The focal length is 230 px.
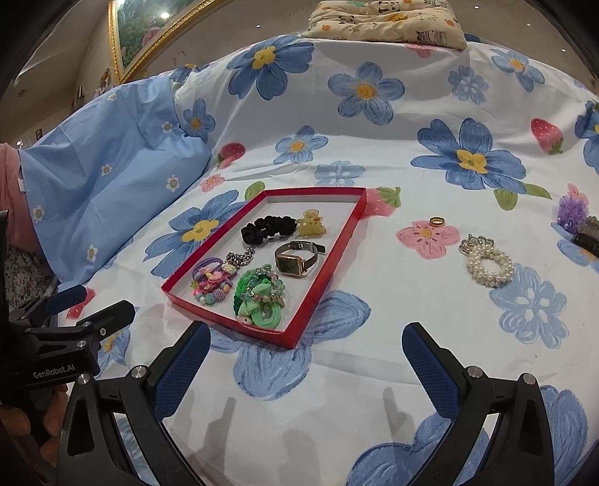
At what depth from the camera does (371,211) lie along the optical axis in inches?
13.58

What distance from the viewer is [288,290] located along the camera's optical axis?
25.7 centimetres

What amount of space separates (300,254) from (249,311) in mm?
117

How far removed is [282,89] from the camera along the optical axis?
0.486 m

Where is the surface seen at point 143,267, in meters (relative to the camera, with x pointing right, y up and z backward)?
(-0.317, -0.022, -0.371)

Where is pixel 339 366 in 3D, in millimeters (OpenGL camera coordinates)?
(26, -84, -158)

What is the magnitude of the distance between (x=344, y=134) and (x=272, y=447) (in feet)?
1.946

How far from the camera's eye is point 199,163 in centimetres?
65.0

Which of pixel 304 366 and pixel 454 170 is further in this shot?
pixel 454 170

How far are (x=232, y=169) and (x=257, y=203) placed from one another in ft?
0.841

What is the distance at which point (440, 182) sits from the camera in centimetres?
34.4

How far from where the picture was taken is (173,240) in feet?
1.415

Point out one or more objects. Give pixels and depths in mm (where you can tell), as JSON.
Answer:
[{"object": "cream patterned cushion", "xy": [389, 18]}, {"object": "pearl bracelet", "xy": [486, 261]}, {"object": "gold ring", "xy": [436, 222]}, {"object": "purple scrunchie", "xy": [571, 209]}, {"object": "red tray", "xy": [330, 257], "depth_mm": 246}, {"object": "watch", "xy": [295, 261], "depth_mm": 259}]

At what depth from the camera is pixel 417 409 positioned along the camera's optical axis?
0.114 m

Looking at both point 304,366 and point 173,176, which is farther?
point 173,176

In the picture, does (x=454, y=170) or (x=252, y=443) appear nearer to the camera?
(x=252, y=443)

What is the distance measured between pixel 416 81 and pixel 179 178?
2.307 ft

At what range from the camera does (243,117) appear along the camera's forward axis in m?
0.571
